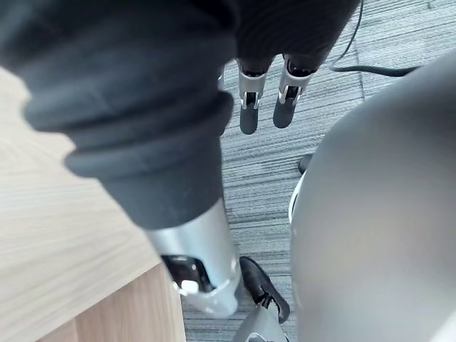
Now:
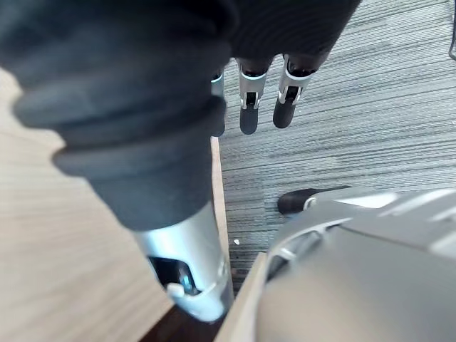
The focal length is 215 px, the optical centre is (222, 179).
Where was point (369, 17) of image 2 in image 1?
hidden
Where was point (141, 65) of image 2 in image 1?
on the gripper
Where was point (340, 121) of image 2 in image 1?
[262, 132]
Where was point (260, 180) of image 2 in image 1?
hidden
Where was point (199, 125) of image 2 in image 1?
on the gripper
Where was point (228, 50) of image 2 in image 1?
on the gripper
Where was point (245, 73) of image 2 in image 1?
on the gripper
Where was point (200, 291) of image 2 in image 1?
on the gripper
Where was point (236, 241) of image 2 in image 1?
hidden
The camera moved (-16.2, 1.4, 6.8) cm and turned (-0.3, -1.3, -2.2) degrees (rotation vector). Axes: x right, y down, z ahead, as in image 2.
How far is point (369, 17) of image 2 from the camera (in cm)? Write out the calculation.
Match in image 1: hidden, so can't triangulate
Depth ~ 51.5 cm
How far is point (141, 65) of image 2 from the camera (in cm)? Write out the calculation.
Match in image 1: it moves with the camera, so can't triangulate
Depth ~ 3.9 cm
